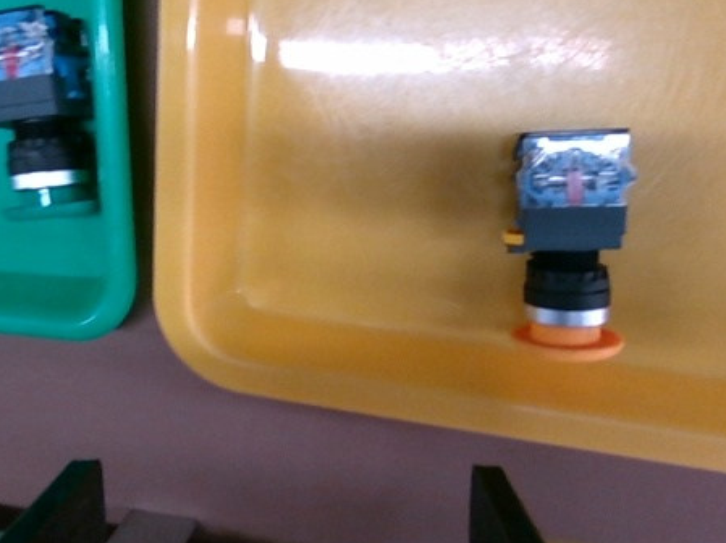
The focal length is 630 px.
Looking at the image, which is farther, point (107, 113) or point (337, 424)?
point (337, 424)

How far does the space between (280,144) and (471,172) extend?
0.074 meters

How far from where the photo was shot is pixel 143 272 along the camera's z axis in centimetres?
26.5

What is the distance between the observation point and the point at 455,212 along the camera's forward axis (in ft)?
0.789

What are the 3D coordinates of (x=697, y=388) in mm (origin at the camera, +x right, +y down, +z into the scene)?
(125, 44, 241)

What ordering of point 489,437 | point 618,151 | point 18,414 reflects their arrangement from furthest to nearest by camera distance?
point 18,414
point 489,437
point 618,151

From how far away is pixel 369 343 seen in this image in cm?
25.0

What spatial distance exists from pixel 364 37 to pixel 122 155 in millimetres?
101

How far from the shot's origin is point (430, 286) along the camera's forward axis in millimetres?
249

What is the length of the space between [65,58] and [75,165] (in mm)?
40

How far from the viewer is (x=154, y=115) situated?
0.245m

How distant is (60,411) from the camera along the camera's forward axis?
0.953ft

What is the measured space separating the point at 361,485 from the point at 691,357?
14.4 cm

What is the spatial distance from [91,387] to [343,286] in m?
0.131

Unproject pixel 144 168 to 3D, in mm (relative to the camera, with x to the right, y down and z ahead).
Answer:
(-89, -42, 250)

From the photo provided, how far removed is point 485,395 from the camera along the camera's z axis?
0.233 meters

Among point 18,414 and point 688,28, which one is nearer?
point 688,28

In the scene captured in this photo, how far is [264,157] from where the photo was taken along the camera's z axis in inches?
9.62

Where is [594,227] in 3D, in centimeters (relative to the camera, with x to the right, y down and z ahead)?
(7.6, -1.5, 20.9)

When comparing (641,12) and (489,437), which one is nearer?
(641,12)

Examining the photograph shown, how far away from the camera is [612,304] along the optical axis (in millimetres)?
243

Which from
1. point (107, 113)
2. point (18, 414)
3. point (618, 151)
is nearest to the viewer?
point (618, 151)

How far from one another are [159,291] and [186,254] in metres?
0.019
